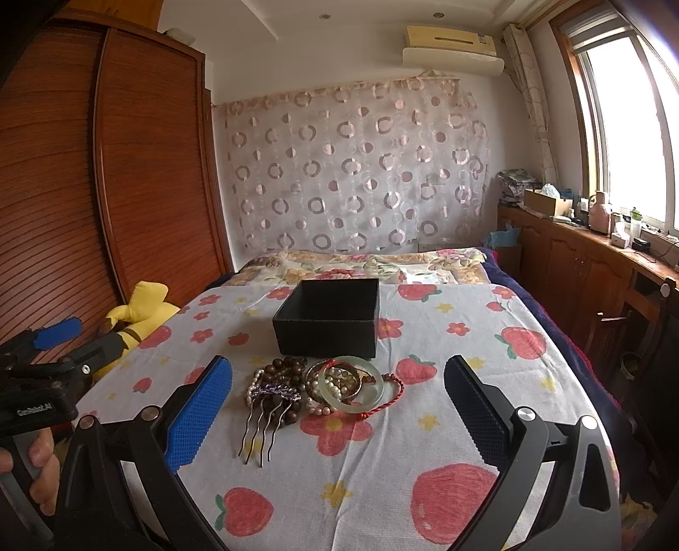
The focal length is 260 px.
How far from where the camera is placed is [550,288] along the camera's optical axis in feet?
4.045

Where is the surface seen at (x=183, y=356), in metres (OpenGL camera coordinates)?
(-0.240, -0.109, -0.344)

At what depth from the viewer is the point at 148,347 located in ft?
1.200

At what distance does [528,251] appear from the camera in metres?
1.488

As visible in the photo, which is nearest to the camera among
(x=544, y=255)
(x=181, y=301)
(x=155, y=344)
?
(x=155, y=344)

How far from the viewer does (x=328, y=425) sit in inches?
9.00

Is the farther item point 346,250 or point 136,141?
point 346,250

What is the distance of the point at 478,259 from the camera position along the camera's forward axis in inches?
48.42

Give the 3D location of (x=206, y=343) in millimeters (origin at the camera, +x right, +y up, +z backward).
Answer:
(-210, -93, -373)

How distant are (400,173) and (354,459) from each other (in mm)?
2104

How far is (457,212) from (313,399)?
2129 millimetres

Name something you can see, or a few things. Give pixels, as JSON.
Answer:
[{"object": "black box", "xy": [327, 320]}]

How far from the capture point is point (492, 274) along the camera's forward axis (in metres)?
1.115

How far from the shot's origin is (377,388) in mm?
264

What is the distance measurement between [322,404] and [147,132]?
119.4 cm

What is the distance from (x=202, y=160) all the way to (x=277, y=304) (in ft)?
3.753

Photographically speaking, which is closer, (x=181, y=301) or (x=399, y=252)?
(x=181, y=301)

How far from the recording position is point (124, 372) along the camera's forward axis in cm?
30.0
